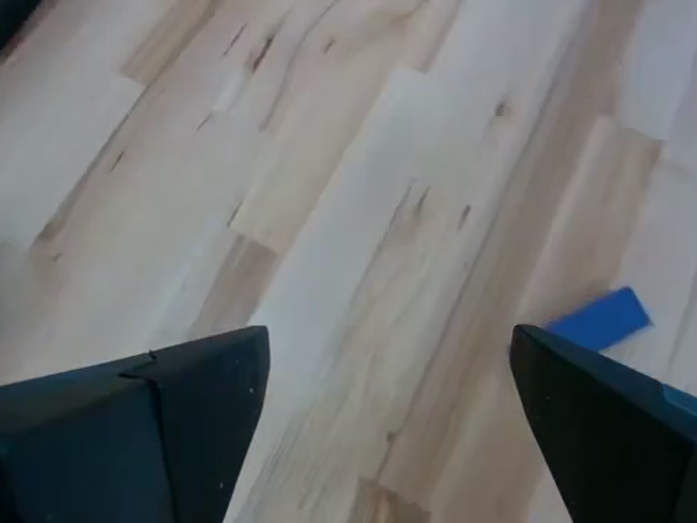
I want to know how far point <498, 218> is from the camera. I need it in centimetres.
~28.2 centimetres

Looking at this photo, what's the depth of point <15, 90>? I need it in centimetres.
~29.2 centimetres

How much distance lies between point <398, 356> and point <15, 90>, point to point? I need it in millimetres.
~287 millimetres

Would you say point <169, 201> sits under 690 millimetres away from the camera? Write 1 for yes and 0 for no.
1

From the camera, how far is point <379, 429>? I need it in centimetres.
~24.8 centimetres

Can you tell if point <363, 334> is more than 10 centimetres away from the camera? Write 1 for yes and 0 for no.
1

